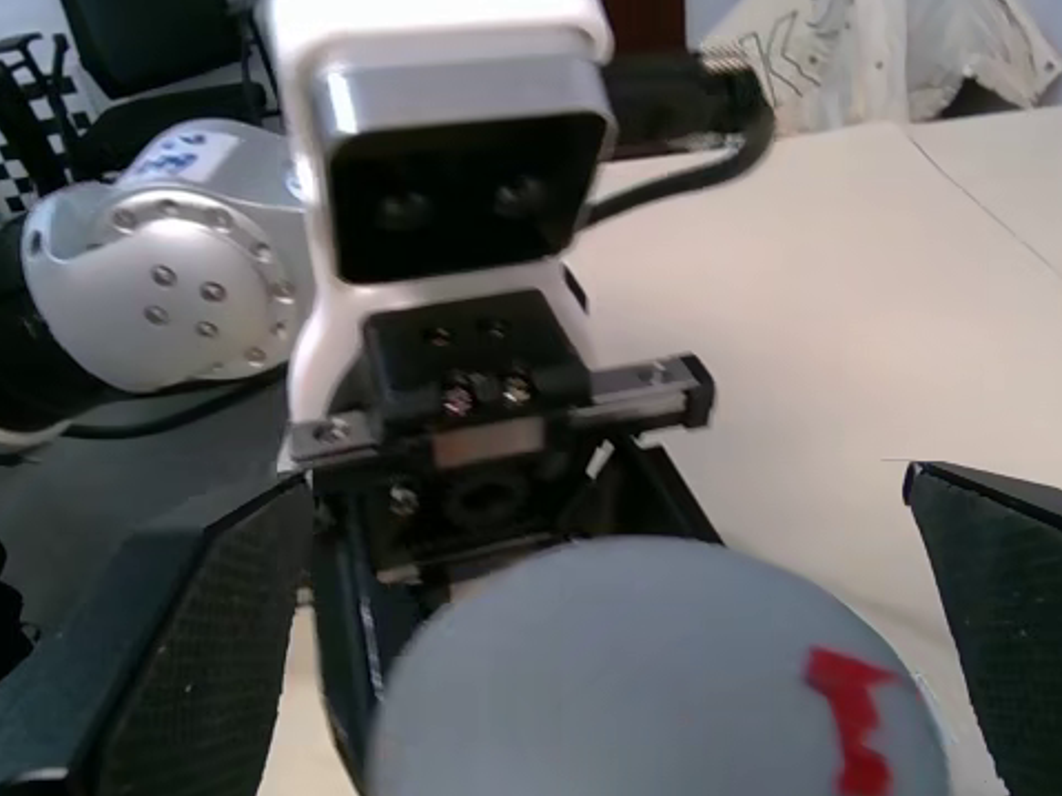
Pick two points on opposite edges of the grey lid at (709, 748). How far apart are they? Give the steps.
Actual size ≈ 4.8 cm
Endpoints: (371, 748), (943, 748)
Apparent size = 943 - 371 = 572 px
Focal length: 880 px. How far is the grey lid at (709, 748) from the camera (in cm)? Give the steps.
Depth = focal length × actual size / apparent size = 880 × 4.8 / 572 = 7.4 cm
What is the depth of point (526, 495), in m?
0.16
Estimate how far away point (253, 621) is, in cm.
8.1
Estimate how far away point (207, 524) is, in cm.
7.6
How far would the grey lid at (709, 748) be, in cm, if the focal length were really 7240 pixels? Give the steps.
Depth = focal length × actual size / apparent size = 7240 × 4.8 / 572 = 60.8 cm
